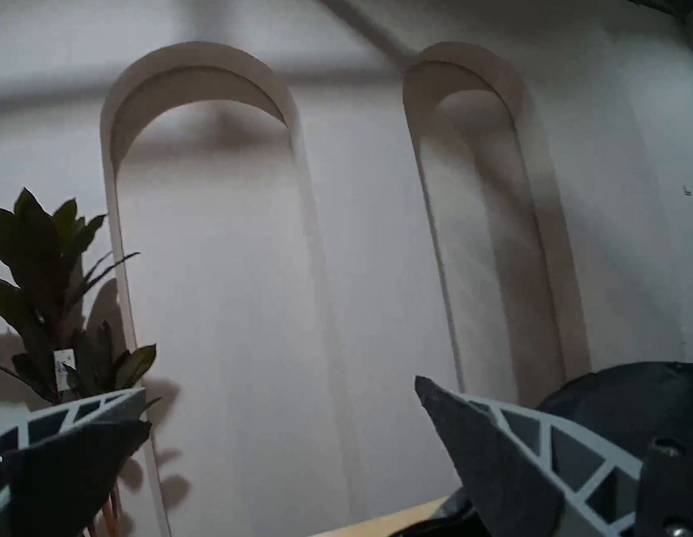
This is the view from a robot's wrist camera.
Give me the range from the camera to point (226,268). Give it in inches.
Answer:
It's 66.0 in away.
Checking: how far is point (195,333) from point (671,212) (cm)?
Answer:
approx 316.6 cm
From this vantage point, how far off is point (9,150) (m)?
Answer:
Looks like 1.261 m.
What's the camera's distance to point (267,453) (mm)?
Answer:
The camera is 1644 mm from point (267,453).
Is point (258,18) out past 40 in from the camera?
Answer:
Yes.
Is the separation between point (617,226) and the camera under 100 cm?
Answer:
No.
